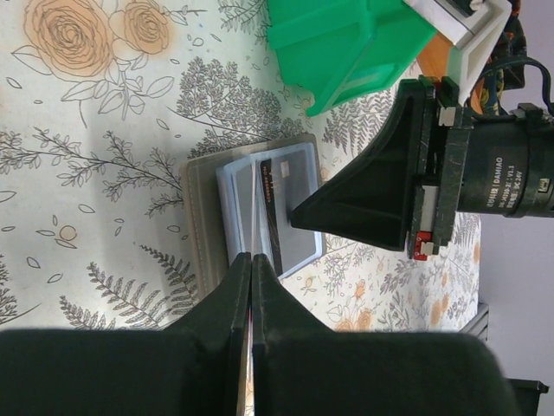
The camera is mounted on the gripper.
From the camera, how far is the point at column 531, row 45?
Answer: roughly 68.3 centimeters
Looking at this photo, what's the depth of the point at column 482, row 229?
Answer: roughly 76.9 centimeters
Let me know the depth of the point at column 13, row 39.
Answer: roughly 15.0 centimeters
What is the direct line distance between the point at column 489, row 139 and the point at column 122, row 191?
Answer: roughly 19.8 centimeters
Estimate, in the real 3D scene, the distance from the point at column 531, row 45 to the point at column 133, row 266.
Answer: roughly 78.6 centimeters
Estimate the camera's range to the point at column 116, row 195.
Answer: roughly 18.7 centimeters
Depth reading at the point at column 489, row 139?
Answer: roughly 20.6 centimeters
